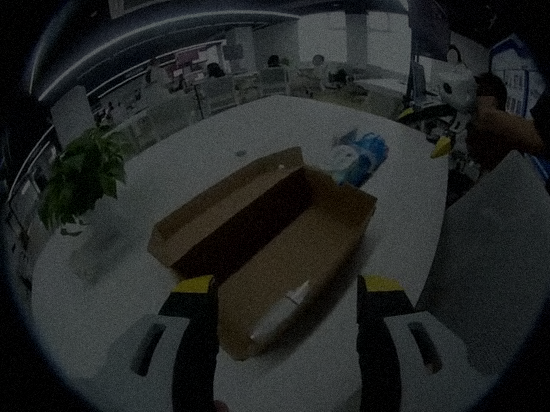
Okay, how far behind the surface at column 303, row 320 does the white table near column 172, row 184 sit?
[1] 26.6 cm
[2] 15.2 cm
1
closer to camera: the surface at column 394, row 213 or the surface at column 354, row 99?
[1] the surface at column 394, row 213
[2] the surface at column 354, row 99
1
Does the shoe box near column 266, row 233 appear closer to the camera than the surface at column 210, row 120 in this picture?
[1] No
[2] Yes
2
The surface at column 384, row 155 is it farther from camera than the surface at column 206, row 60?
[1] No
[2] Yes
1
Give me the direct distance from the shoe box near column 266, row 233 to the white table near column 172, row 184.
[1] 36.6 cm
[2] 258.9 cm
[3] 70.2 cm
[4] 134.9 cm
1
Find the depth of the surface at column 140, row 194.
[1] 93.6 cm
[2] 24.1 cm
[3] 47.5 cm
3
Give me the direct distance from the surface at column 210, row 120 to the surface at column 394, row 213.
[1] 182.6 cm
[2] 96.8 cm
2
